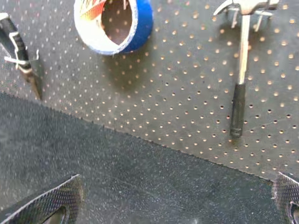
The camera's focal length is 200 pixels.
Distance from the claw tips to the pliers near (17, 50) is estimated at 14.9 inches.
